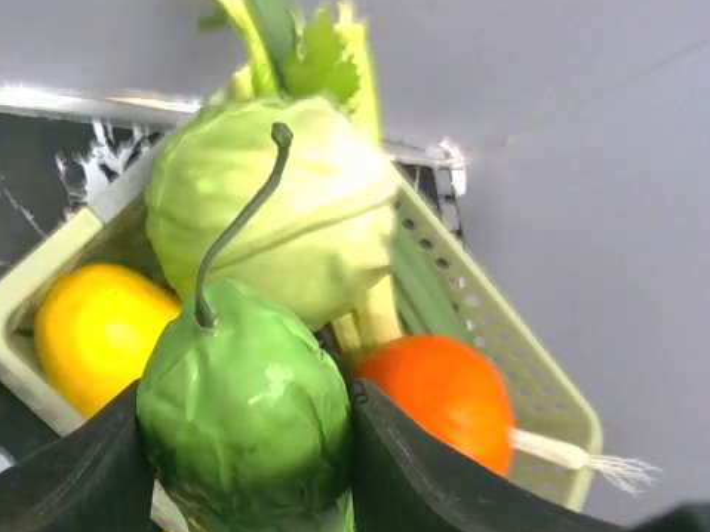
<question>Tell me the distance from the viewpoint to the point at [307, 42]. A rough figure will do.</question>
<answer>It's about 275mm away.</answer>
<question>Of the point at [186, 134] and the point at [243, 325], is the latter farther from the camera? Yes or no?</question>
<answer>no</answer>
<question>Does the gap between the lens and the point at [478, 511] exceed 140mm? Yes or no?</question>
<answer>no</answer>
<question>Is the point at [221, 288] in excess of 200mm from the lens? Yes or no?</question>
<answer>no</answer>
<question>Between the point at [181, 421] and the point at [470, 62], which is nearer the lens?</question>
<answer>The point at [181, 421] is nearer.</answer>
